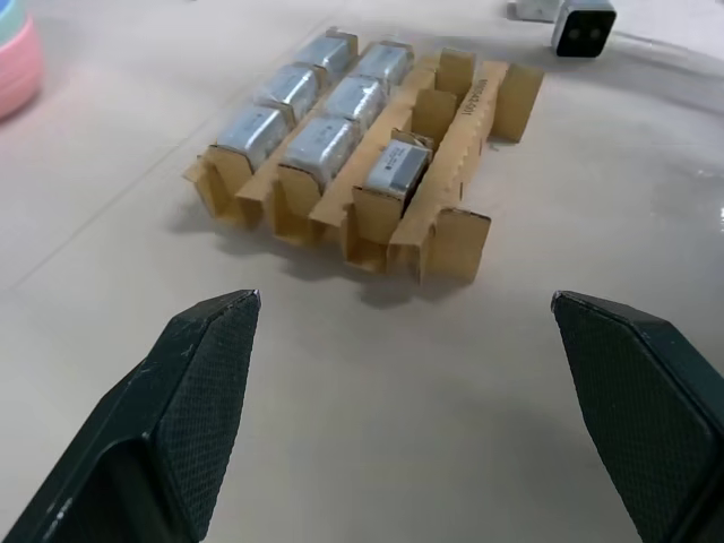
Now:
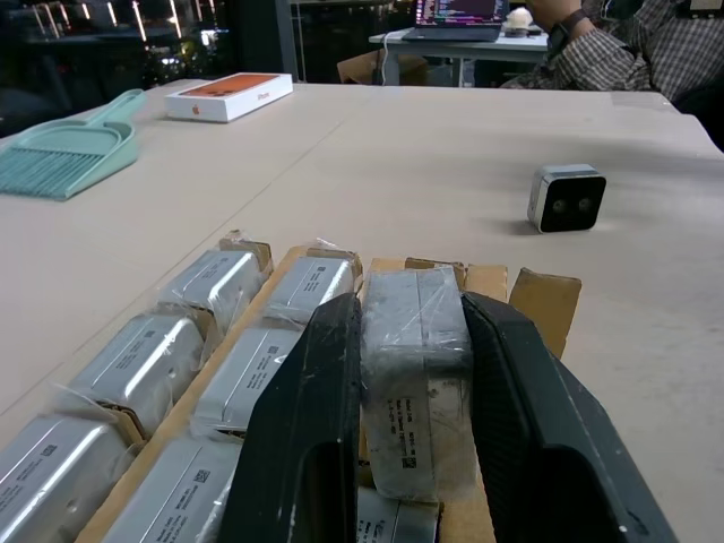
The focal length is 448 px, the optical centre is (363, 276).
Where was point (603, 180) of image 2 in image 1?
[614, 14]
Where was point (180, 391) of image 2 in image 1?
[308, 108]
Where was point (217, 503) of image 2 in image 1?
[336, 136]
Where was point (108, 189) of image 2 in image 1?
out of view
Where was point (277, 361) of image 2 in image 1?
[364, 90]
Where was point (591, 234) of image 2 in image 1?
[595, 61]
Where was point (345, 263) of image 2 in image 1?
[404, 50]
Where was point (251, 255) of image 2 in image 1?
[346, 41]
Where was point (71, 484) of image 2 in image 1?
[268, 131]
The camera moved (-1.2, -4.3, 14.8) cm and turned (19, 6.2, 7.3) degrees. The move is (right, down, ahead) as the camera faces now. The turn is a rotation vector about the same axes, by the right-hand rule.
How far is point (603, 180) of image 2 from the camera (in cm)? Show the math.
Match in image 1: (614, 14)
Lens distortion: small
Without the rotation = (614, 14) rotated by (-19, -6.2, -7.3) degrees = (507, 172)
Parallax in x = 507 - 603 = -96 px
Pixels from centre = 507 - 363 = 144 px
Depth = (focal length · move right - pixels from centre · move ahead) / parallax = (448 · (-1.2) - 144 · 14.8) / (-96) = (-537.6 - 2131.2) / (-96) = -2668.8 / (-96) = 27.8 cm
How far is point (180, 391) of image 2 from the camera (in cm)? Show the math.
Match in image 1: (308, 108)
Lens distortion: small
Without the rotation = (308, 108) rotated by (-19, -6.2, -7.3) degrees = (252, 273)
Parallax in y = 273 - 391 = -118 px
Pixels from centre = 273 - 276 = -3 px
Depth = (focal length · move down - pixels from centre · move ahead) / parallax = (448 · (-4.3) - (-3) · 14.8) / (-118) = (-1926.4 - (-44.4)) / (-118) = -1882 / (-118) = 15.9 cm
